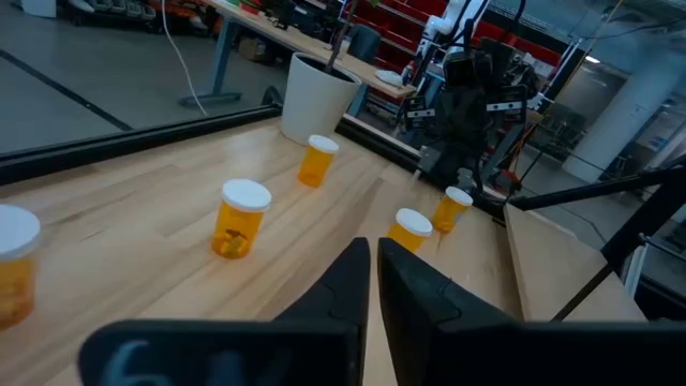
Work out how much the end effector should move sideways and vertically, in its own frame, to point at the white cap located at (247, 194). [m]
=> Go 0.102 metres to the left and 0.053 metres down.
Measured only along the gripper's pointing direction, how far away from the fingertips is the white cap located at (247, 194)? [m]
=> About 0.205 metres.
